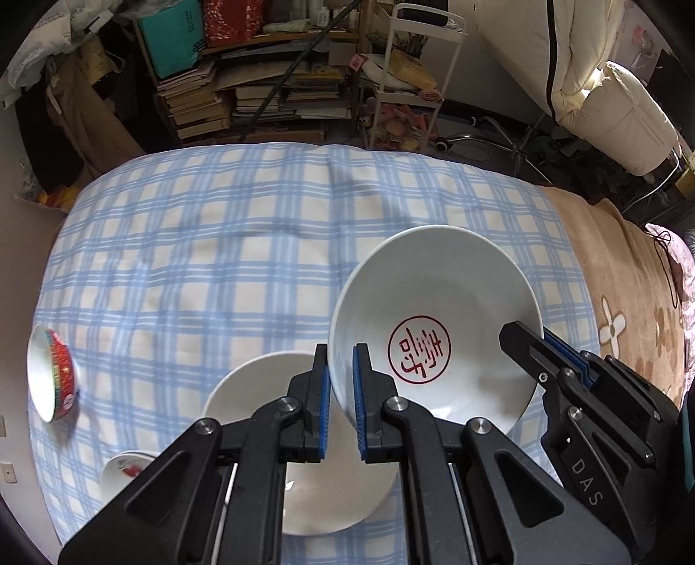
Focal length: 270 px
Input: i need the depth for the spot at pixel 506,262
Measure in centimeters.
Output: 12.8
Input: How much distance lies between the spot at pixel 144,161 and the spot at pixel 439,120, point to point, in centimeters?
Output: 117.3
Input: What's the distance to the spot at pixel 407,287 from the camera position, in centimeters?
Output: 14.8
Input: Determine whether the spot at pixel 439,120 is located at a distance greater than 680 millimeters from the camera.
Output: yes
